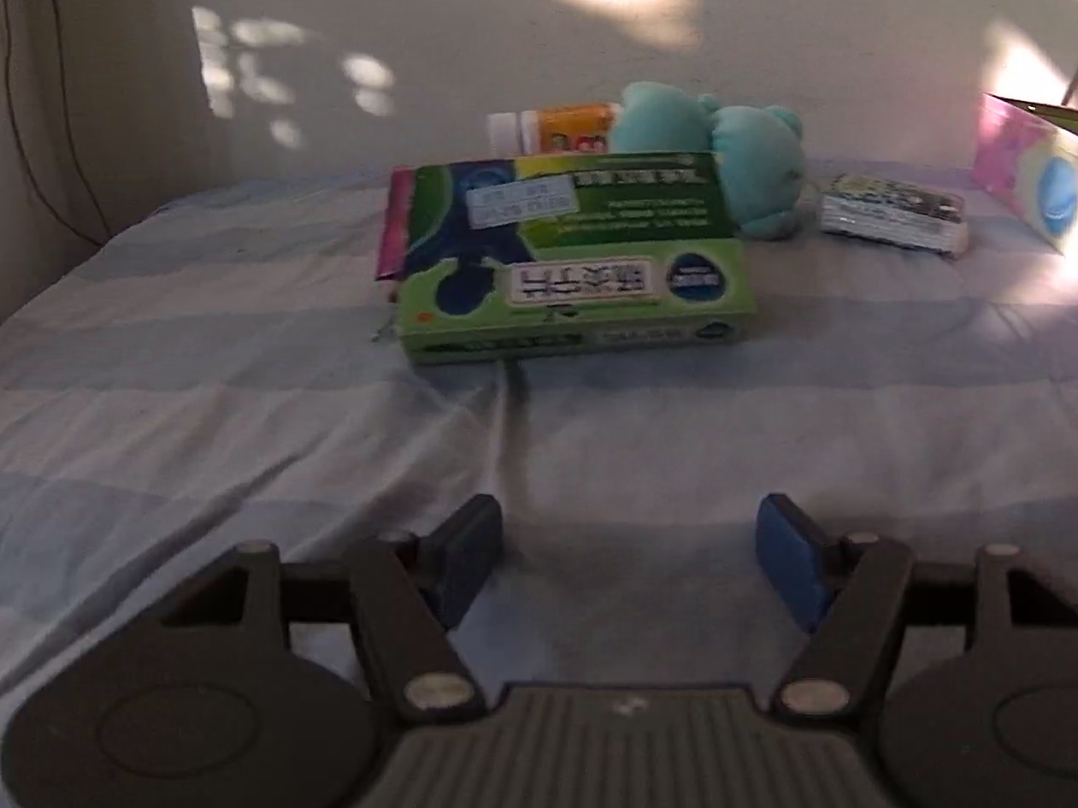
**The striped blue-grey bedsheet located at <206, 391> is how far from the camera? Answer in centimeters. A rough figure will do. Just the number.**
23

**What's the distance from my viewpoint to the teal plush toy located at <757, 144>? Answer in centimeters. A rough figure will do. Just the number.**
31

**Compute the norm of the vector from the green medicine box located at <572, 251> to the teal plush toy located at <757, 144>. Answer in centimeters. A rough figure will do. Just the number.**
14

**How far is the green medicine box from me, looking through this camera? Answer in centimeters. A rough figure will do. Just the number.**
23

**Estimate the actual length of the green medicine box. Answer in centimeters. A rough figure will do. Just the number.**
13

